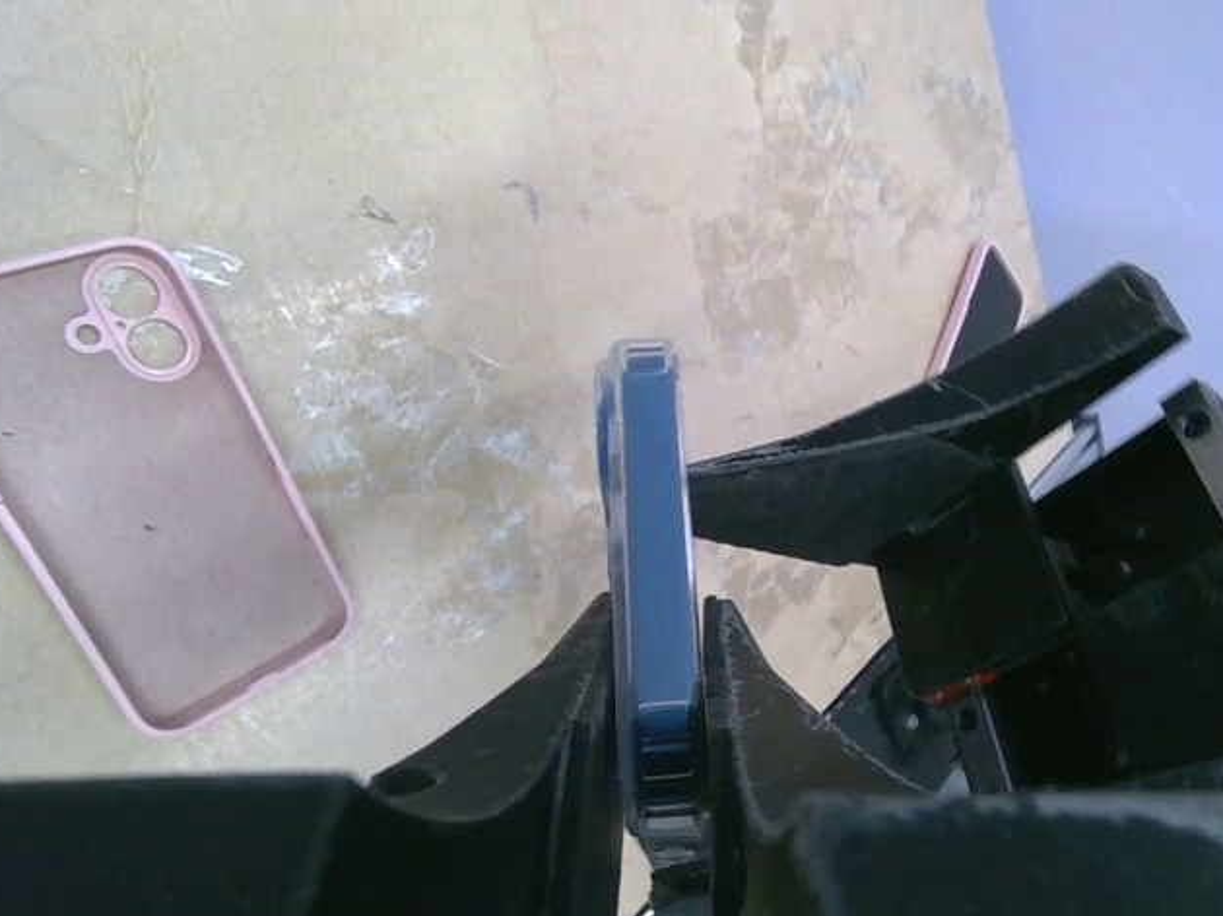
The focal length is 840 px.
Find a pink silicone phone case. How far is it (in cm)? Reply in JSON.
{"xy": [121, 460], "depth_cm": 26.2}
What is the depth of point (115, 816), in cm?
3.3
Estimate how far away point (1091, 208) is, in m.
0.688
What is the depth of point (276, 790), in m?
0.034
